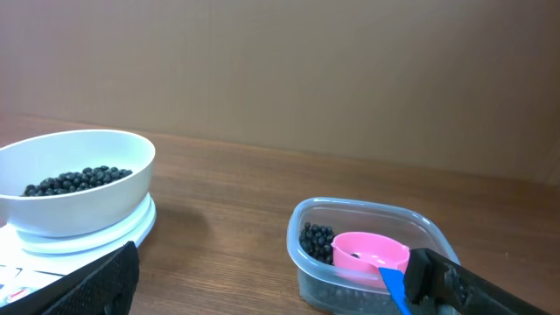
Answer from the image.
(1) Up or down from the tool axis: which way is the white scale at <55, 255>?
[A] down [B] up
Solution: [A] down
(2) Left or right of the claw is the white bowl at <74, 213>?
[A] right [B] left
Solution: [B] left
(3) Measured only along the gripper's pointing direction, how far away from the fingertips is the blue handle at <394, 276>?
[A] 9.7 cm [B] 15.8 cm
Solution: [A] 9.7 cm
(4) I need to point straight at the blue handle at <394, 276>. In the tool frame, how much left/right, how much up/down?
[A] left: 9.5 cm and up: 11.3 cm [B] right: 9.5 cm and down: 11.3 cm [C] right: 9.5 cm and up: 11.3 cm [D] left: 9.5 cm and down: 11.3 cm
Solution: [B] right: 9.5 cm and down: 11.3 cm
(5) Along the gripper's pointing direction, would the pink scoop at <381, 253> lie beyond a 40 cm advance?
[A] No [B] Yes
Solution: [A] No
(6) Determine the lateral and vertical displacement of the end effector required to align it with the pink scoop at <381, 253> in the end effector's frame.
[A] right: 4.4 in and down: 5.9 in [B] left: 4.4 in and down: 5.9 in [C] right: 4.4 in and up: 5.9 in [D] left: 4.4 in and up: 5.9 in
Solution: [A] right: 4.4 in and down: 5.9 in
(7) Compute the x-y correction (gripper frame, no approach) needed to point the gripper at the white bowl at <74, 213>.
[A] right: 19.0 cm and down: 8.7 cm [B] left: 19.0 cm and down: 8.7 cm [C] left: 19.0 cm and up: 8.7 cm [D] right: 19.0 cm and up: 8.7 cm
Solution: [B] left: 19.0 cm and down: 8.7 cm
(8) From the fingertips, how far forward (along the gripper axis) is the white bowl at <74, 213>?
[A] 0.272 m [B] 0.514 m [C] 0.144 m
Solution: [C] 0.144 m
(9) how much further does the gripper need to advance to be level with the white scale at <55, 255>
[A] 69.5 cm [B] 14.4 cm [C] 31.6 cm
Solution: [B] 14.4 cm
